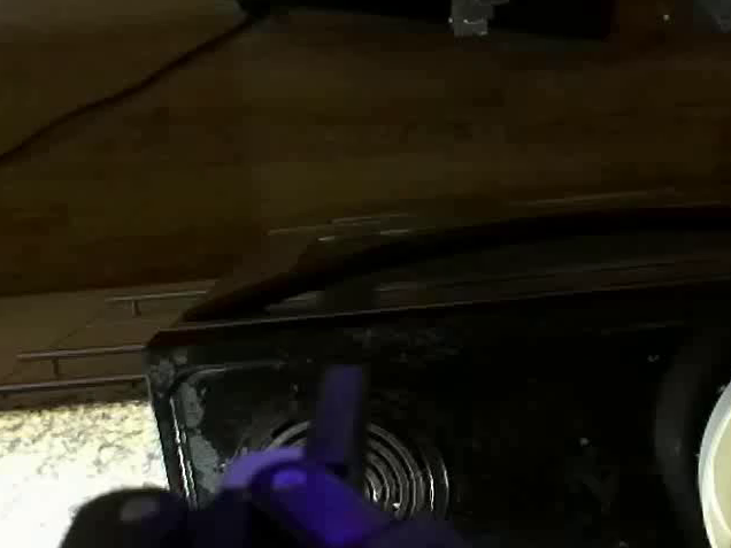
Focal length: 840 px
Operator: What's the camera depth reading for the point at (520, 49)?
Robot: The distance from the camera to the point at (520, 49) is 148 cm.
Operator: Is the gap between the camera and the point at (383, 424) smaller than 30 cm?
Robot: No
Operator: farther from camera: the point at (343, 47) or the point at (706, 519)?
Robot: Between the point at (343, 47) and the point at (706, 519), the more distant from the lens is the point at (343, 47).
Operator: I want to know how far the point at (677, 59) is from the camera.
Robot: From where the picture was taken, the point at (677, 59) is about 147 cm away.
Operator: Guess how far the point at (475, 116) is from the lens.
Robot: The photo places the point at (475, 116) at a depth of 151 cm.
